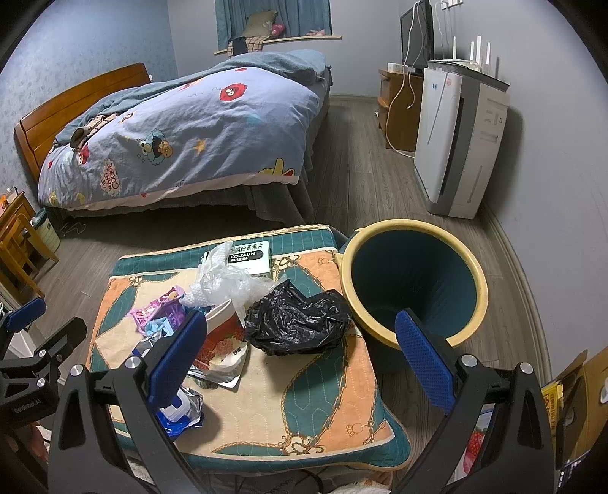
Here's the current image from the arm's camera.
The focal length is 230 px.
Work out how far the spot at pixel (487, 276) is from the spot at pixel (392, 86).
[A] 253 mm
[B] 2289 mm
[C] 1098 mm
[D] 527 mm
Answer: [C] 1098 mm
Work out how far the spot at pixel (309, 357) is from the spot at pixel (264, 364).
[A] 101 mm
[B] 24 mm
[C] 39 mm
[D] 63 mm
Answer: [D] 63 mm
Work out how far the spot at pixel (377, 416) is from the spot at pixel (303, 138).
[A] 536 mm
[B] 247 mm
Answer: [A] 536 mm
